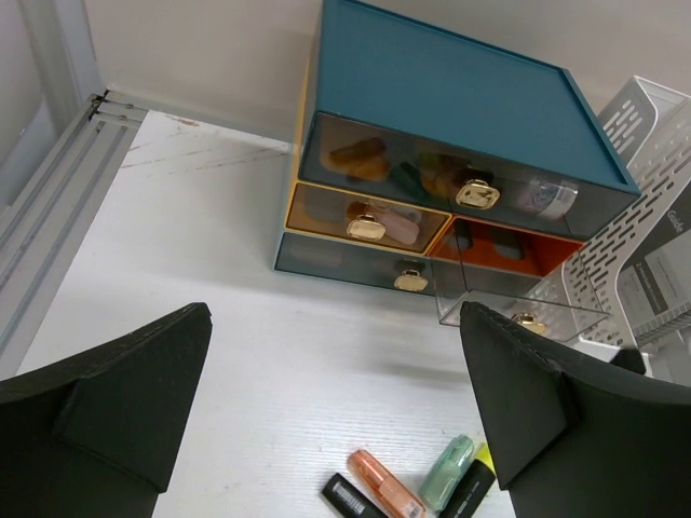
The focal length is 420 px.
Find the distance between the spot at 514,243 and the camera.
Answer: 53.4 cm
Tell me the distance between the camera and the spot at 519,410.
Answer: 9.9 cm
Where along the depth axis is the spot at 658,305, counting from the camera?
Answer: 52.7 cm
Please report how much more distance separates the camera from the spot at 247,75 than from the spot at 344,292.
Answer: 8.6 cm
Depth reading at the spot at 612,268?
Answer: 55.1 cm
